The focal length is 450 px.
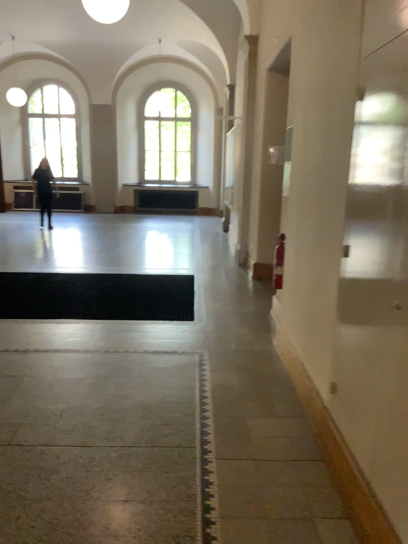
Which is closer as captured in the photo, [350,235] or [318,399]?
[350,235]

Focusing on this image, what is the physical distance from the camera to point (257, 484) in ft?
7.01

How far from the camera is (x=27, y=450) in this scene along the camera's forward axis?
92.4 inches

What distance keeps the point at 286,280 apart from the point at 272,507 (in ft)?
5.20

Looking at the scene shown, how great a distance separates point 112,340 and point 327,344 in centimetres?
211

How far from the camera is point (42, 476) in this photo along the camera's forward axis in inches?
85.0

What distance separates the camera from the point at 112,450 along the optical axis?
2.36 meters

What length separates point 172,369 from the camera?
11.0 feet

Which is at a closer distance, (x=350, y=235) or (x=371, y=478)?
(x=371, y=478)

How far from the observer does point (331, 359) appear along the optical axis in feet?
7.46

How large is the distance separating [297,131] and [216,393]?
1.78 m

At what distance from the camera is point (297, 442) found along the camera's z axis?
249 centimetres

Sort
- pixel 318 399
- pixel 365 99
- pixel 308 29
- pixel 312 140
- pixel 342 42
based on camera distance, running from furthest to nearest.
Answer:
pixel 308 29 → pixel 312 140 → pixel 318 399 → pixel 342 42 → pixel 365 99

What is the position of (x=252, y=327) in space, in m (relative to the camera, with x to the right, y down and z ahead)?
(0.47, 0.58, 4.28)

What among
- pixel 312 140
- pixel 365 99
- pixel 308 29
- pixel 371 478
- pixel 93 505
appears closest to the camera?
pixel 371 478

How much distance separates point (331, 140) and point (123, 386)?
6.62 ft

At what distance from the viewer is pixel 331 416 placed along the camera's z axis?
2.29 metres

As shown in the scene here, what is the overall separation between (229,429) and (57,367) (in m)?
1.42

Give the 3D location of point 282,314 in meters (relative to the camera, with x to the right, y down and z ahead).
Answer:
(0.59, 0.36, 3.37)

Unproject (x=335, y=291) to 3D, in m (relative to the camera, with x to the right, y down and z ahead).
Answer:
(0.63, 0.12, 2.17)

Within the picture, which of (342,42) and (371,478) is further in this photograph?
(342,42)

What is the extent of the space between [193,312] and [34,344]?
5.24ft

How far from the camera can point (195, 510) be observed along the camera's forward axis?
78.5 inches
